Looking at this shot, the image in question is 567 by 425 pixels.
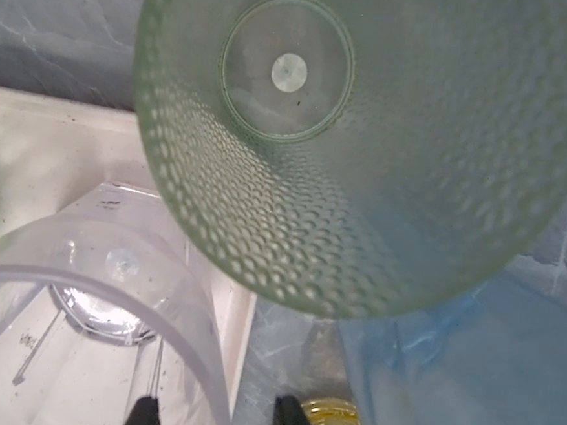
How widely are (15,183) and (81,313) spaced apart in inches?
2.23

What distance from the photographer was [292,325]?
19.7 cm

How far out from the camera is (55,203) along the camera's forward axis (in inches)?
6.38

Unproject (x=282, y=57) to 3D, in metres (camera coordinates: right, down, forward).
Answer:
(-0.001, -0.055, 0.161)

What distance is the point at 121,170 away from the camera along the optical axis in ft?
0.531

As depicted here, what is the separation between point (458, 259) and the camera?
8.7 centimetres

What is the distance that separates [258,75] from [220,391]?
0.354 feet

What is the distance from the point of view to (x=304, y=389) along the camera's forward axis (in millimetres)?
208

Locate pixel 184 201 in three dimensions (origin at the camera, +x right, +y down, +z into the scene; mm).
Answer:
(-17, -2, 74)

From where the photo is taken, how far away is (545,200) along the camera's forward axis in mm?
82

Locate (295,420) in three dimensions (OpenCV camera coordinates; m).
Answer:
(0.001, 0.037, 0.088)

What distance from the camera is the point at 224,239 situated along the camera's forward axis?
0.078 m

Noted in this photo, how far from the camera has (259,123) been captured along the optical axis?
6.60 inches

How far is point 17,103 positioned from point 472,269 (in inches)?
6.03

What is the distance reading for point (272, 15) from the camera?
0.511ft
